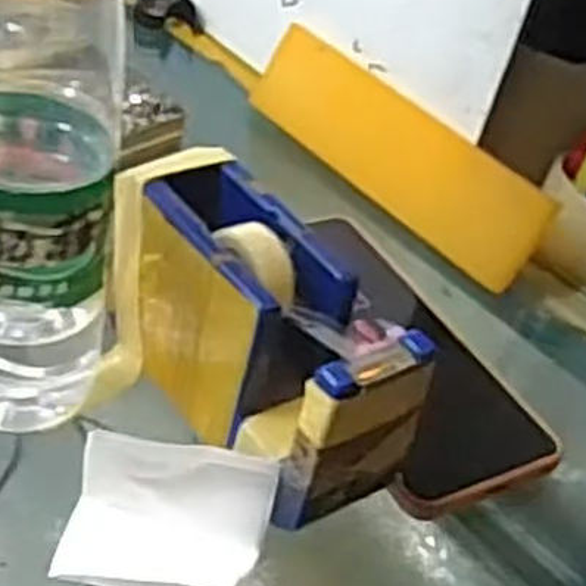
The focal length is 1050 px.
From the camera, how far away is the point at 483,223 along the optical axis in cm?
52.9

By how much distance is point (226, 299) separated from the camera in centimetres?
36.2

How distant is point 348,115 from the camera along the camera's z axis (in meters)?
0.568

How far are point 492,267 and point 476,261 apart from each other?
0.033 feet

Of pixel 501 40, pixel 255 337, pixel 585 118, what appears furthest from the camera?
pixel 585 118

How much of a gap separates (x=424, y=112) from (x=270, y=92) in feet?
0.318

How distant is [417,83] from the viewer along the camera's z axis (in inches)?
21.57

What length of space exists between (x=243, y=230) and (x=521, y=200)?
19.2 cm

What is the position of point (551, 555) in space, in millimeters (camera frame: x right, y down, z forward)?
(145, 150, 607)

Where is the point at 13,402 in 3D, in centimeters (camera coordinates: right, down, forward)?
(-11.0, 4.3, 40.5)

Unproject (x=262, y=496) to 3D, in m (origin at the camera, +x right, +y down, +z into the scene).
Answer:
(-0.010, 0.070, 0.359)

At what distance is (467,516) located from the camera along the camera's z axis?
61.1 cm

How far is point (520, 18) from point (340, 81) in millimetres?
110

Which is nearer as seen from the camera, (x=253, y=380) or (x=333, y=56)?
(x=253, y=380)

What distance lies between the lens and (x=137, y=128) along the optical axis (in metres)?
0.560

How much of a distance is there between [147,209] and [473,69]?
20.3 cm

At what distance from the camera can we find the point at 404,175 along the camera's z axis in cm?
55.3

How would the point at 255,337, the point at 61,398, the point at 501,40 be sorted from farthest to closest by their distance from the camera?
the point at 501,40 → the point at 61,398 → the point at 255,337

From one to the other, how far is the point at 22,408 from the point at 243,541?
0.356 feet

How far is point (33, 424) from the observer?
0.409 meters

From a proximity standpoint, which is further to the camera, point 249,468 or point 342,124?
point 342,124

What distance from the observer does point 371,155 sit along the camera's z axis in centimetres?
56.3

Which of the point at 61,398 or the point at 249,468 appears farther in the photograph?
the point at 61,398
